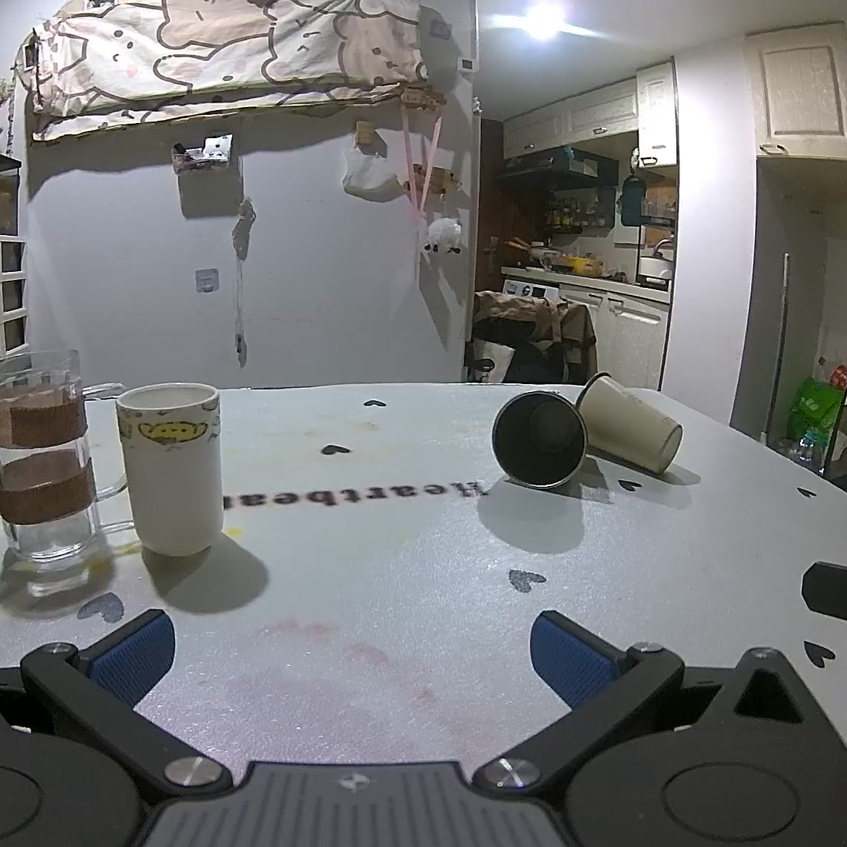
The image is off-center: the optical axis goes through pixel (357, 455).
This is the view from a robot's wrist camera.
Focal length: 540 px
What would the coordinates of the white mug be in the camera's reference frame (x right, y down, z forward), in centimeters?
(-10.6, -1.3, 30.4)
